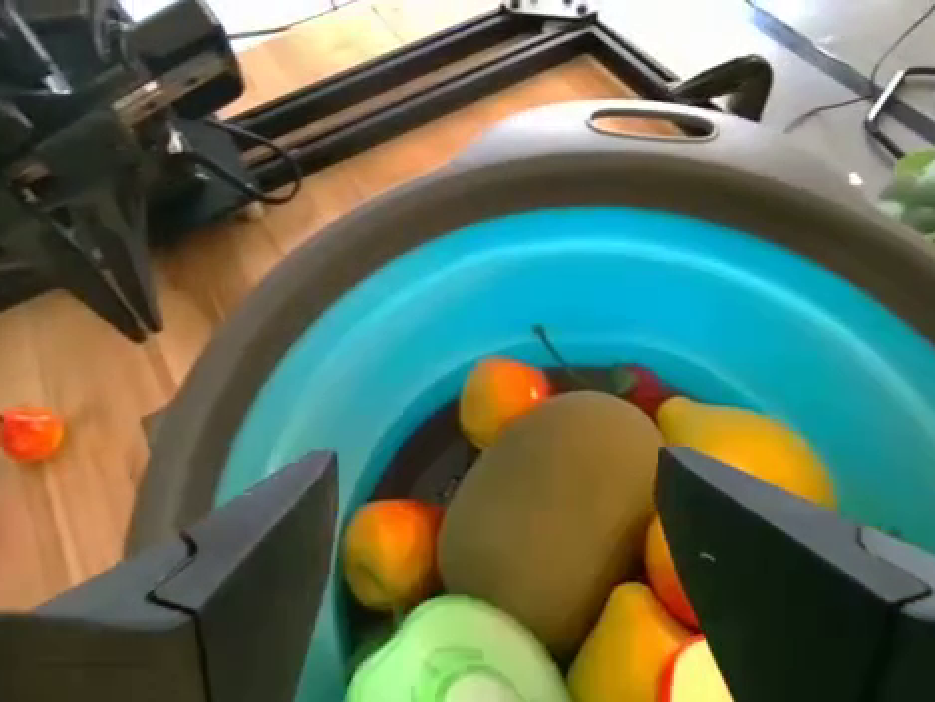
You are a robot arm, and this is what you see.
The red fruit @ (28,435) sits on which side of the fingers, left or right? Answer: left
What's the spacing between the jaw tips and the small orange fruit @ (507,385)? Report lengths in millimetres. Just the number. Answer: 88
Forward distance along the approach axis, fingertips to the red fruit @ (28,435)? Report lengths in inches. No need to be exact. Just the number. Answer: 9
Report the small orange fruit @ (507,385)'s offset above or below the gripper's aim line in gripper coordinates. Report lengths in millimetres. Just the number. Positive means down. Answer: 21
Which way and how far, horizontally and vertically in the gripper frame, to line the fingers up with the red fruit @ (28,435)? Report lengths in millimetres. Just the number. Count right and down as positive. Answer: [-251, 116]
